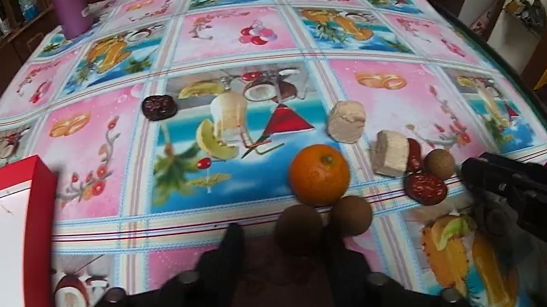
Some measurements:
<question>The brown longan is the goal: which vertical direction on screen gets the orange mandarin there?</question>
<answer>down</answer>
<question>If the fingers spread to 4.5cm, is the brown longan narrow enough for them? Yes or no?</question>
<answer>Yes</answer>
